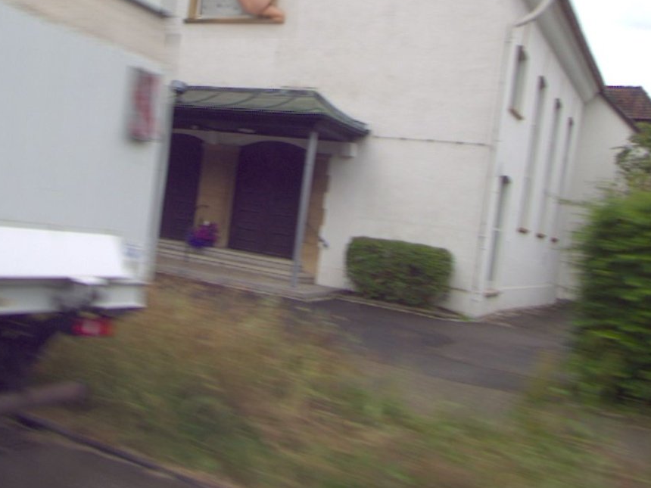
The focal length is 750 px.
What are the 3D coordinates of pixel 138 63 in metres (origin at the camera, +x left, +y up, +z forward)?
(1.15, 1.07, 4.44)

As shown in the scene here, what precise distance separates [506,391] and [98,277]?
5.07 meters

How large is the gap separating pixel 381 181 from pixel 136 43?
10626mm

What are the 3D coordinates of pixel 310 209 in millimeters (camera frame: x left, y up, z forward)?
(335, 689, 15352)

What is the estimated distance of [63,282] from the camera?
3.97m

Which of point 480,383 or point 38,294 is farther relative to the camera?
point 480,383

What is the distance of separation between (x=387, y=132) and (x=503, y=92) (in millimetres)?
2185

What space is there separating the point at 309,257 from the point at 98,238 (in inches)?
438

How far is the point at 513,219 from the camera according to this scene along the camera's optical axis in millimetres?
16962

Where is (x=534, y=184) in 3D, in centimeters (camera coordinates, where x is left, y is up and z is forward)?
(-490, 140, 1880)

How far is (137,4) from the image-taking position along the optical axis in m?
4.45

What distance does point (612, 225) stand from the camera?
25.9 ft

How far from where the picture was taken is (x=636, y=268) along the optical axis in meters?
7.50

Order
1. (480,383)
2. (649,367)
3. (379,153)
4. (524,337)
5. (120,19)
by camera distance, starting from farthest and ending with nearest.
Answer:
(379,153), (524,337), (480,383), (649,367), (120,19)

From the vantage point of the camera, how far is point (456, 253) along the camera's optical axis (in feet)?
46.6

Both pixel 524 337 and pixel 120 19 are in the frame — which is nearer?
pixel 120 19

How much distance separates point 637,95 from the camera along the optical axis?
2991cm

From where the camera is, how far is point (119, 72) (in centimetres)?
430

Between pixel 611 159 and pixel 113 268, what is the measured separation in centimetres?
2270

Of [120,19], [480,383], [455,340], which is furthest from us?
[455,340]

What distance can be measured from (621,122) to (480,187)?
12.4m

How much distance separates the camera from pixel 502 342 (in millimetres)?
11606

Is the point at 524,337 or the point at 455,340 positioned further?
the point at 524,337
